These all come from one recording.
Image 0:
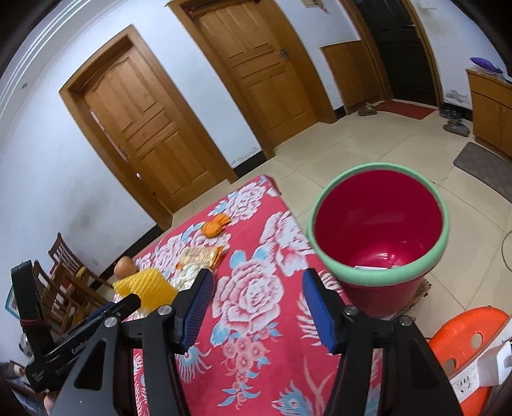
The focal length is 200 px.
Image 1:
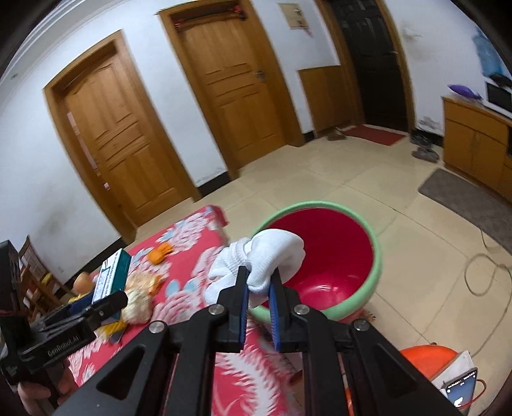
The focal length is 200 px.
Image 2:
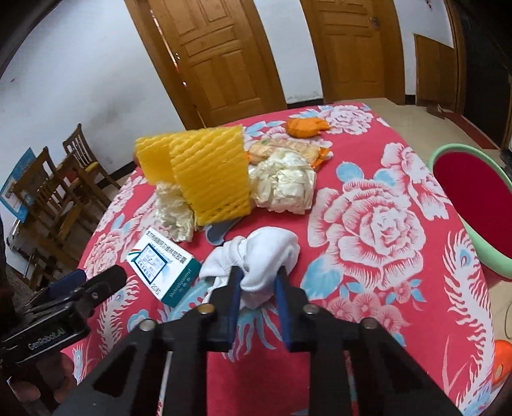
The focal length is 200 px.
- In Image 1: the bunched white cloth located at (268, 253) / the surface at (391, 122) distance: 105.5 in
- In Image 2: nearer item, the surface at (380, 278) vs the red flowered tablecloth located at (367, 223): The surface at (380, 278)
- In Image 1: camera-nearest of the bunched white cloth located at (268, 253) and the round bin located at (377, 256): The bunched white cloth
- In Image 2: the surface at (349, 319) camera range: 4.4 in
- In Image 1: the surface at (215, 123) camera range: 66.0 in
